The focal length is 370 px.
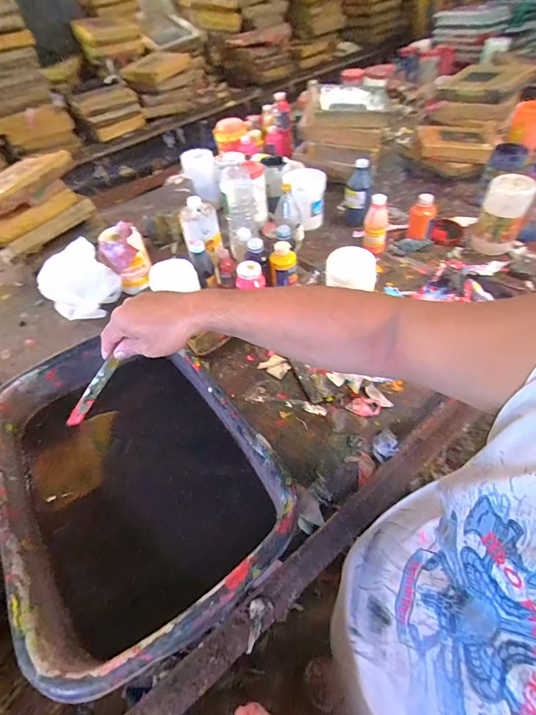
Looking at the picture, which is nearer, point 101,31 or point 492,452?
point 492,452

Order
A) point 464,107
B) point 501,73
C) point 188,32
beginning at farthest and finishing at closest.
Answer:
point 188,32
point 501,73
point 464,107

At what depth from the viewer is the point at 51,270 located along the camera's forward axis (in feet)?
2.897

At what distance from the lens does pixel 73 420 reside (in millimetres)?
604

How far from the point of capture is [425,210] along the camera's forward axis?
37.55 inches

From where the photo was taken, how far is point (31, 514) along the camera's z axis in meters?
0.505

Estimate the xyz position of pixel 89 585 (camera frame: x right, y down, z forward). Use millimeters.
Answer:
(-234, 298, 487)

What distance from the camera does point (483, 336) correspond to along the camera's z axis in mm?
323

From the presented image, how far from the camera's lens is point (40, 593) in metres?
0.436

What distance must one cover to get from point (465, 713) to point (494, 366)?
0.824 feet

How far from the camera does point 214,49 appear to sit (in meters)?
2.016

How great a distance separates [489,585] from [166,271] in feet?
2.410

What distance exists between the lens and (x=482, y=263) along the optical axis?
931mm

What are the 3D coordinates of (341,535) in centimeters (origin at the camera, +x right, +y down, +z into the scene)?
(11.2, 26.9, 56.2)

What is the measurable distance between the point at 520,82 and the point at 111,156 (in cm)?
182.8

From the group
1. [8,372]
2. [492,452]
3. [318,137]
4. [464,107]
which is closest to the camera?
[492,452]

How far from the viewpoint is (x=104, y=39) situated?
1.782 meters

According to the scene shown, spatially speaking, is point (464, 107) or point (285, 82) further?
point (285, 82)

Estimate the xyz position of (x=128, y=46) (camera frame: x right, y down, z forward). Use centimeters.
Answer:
(-67.8, -151.1, 181.2)

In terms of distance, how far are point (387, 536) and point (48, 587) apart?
1.342ft

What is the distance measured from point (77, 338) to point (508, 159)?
4.144ft

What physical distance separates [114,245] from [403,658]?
882mm

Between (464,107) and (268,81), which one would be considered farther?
(268,81)
